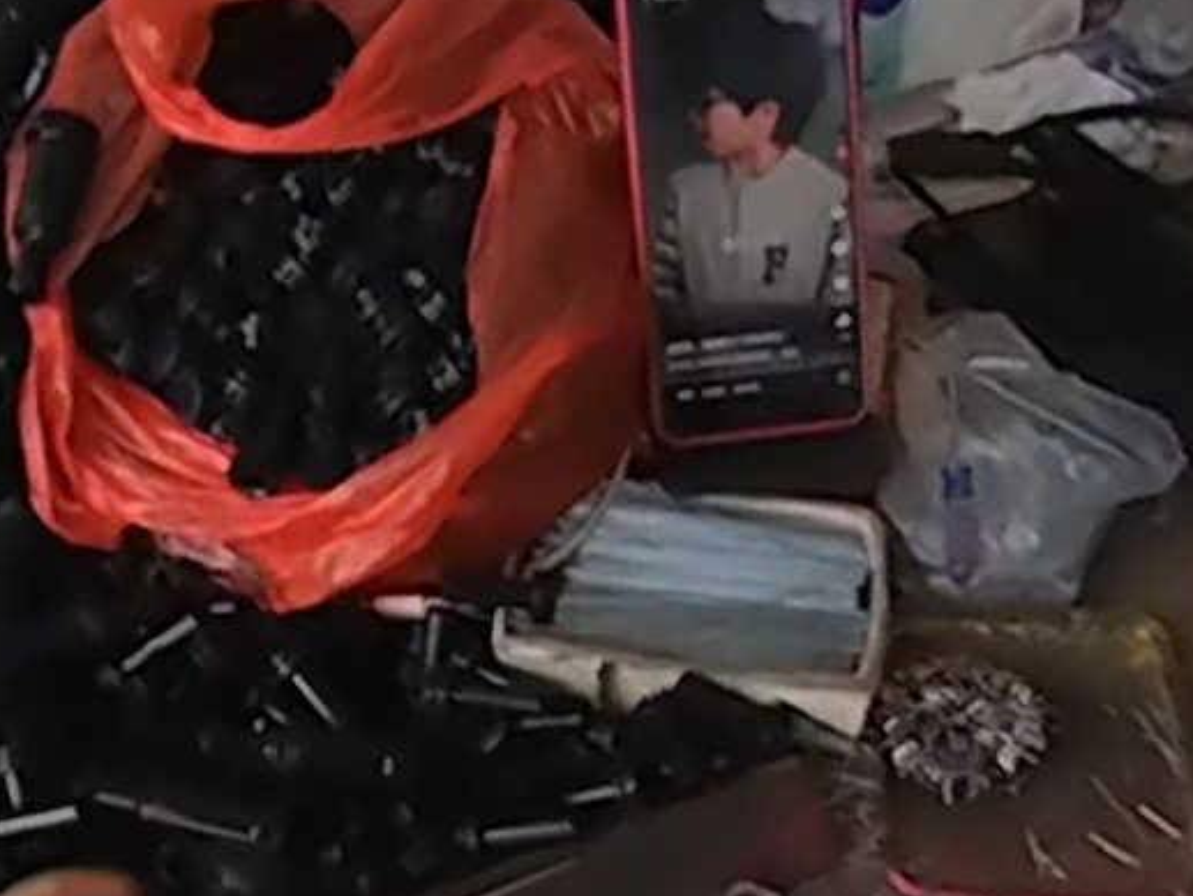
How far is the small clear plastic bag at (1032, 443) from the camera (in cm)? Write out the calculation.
Edge pixels: (917, 336), (1165, 494)
Physical size ≈ 10.7 cm
Size in the image = √((1165 - 917)² + (494 - 336)²) = 294 px
Focal length ≈ 1630 px
Distance from the camera = focal length × physical size / size in the image = 1630 × 10.7 / 294 = 59.3 cm
